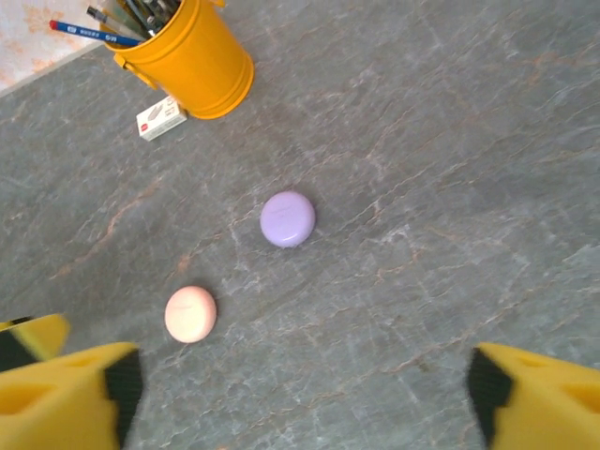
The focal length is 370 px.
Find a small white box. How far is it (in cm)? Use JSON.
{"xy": [163, 116], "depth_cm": 40.3}
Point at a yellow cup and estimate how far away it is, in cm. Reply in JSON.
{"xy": [194, 58], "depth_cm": 32.2}
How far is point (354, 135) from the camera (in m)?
0.333
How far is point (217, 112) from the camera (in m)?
0.390
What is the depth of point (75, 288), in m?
0.404
